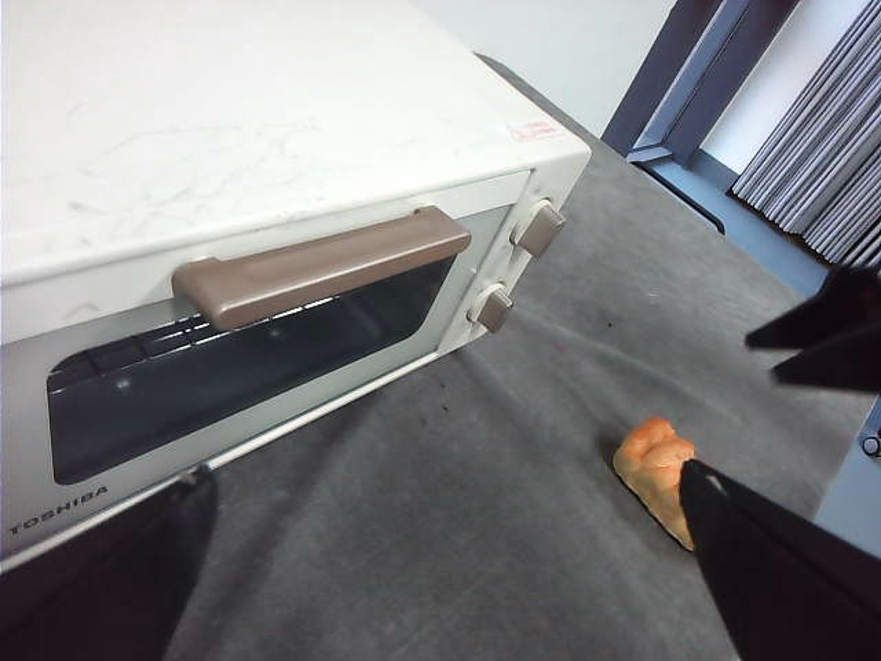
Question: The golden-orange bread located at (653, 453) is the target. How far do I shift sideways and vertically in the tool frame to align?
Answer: Right by 15.4 centimeters, down by 18.6 centimeters

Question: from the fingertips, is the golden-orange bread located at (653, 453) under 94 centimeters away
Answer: Yes

